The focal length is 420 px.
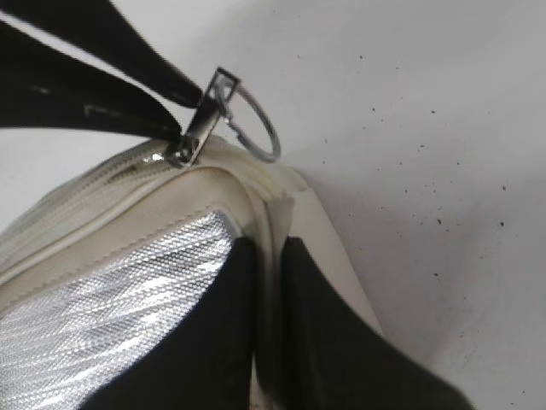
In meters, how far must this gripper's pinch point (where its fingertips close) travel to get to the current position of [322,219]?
0.098

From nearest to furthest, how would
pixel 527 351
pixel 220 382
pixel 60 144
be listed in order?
pixel 220 382 < pixel 527 351 < pixel 60 144

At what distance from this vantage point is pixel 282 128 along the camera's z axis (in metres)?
0.223

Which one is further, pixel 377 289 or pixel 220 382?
pixel 377 289

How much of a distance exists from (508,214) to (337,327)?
152 mm

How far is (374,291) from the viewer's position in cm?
21.1

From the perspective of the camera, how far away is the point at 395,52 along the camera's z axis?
208mm

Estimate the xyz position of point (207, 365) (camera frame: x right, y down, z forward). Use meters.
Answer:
(-0.011, 0.027, 0.066)

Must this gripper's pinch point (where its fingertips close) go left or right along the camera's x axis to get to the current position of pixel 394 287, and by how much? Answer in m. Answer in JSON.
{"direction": "right", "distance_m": 0.060}

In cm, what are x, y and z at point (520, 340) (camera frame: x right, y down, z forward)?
(11.3, 6.9, 19.3)

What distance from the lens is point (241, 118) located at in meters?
0.231

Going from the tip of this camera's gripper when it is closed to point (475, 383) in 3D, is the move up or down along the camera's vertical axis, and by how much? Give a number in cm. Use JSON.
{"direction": "down", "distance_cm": 6.7}

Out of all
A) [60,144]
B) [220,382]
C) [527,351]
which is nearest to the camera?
[220,382]

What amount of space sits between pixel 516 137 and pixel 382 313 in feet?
0.342

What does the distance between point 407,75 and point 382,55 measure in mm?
16

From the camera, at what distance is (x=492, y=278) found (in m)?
0.196

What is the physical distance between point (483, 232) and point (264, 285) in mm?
135

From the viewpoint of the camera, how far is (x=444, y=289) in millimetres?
202

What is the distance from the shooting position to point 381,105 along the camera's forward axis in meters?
0.210

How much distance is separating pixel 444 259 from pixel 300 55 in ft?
0.411

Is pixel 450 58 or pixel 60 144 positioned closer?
pixel 450 58

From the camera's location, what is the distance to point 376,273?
21.0cm

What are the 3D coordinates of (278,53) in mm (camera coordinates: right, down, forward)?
(2, -73, 224)

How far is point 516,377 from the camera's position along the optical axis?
194 mm

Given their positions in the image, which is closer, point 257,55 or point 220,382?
point 220,382

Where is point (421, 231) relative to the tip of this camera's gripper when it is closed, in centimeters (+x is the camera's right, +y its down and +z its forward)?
(7.3, -0.5, 8.3)
